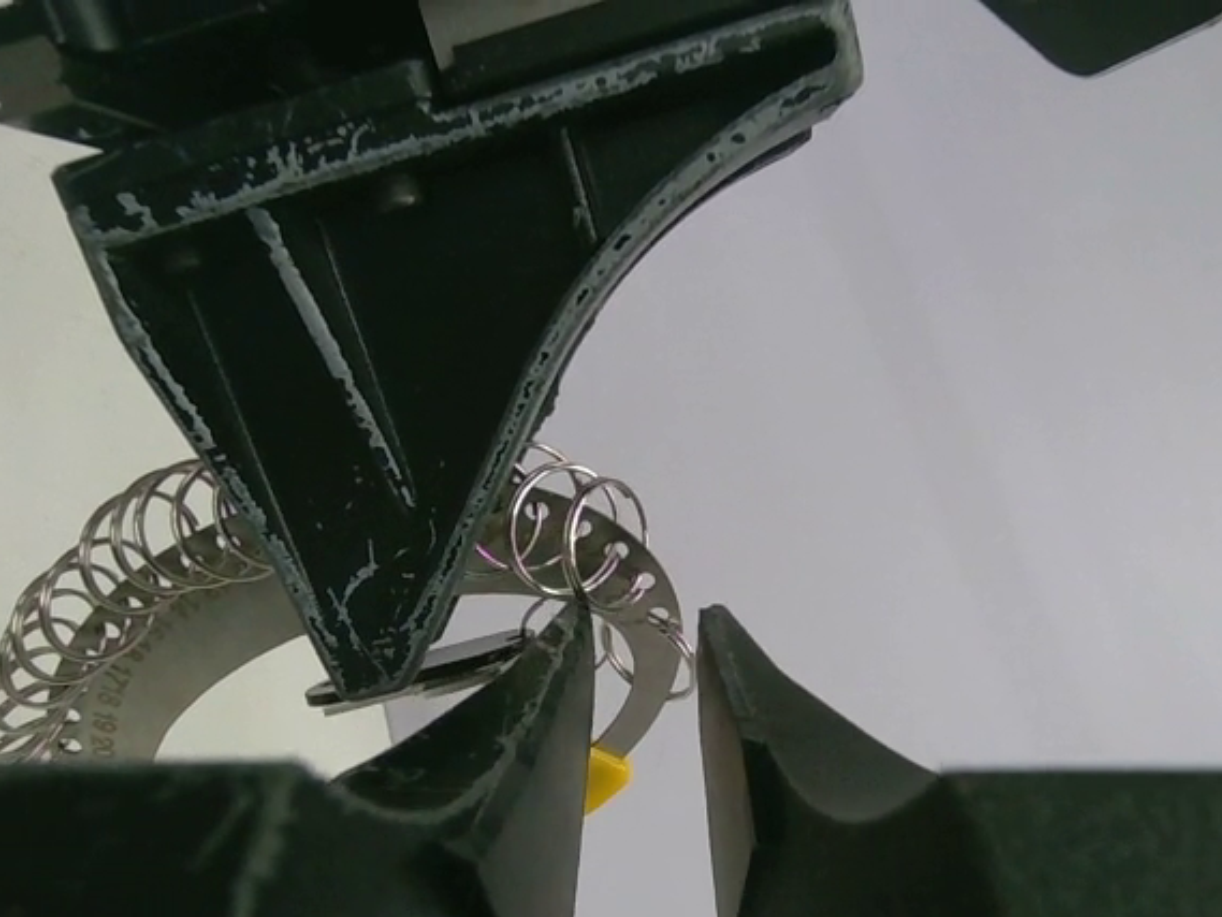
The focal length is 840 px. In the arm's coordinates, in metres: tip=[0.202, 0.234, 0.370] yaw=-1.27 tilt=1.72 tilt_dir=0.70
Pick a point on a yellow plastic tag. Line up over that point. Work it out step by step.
Yellow plastic tag: at (611, 774)
Going straight down, the gripper lands at: (645, 620)
Offset right in the image ≈ 0.031 m (as if seen from straight overhead; perspective puts the point's pixel left of the landing spot)
Offset up in the image ≈ 0.000 m
Image right, in the arm's axes = (cos(yaw), sin(yaw)) = (cos(-1.27), sin(-1.27)) = (0.296, -0.955)
Image up, in the arm's axes = (-sin(yaw), cos(yaw)) = (0.955, 0.296)
Move = offset right × image right + offset up × image up = 0.031 × (0.296, -0.955) + 0.000 × (0.955, 0.296) = (0.009, -0.030) m
New position = tip + move = (0.202, 0.234) + (0.009, -0.030) = (0.211, 0.204) m
Length of the move = √(0.009² + (-0.030)²) = 0.031 m
Lined up before the move (within 0.02 m)? 0.031 ≥ 0.02, so no
